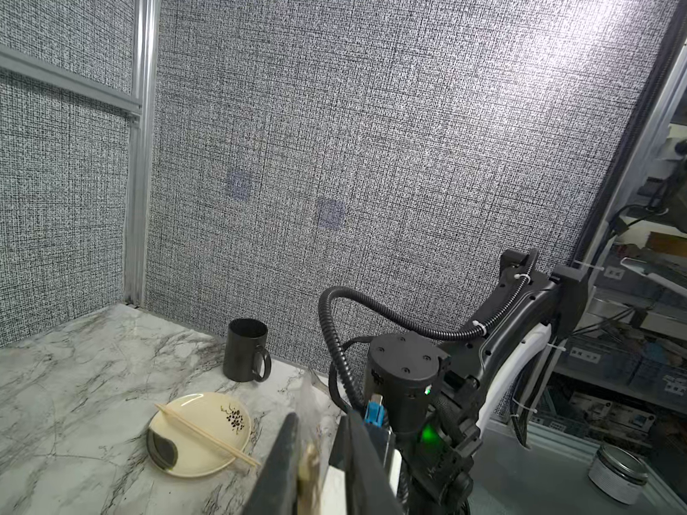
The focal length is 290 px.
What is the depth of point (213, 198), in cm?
71.7
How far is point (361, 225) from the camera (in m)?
0.65
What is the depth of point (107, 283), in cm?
73.3
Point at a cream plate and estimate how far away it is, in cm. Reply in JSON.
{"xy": [203, 468], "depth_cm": 39.7}
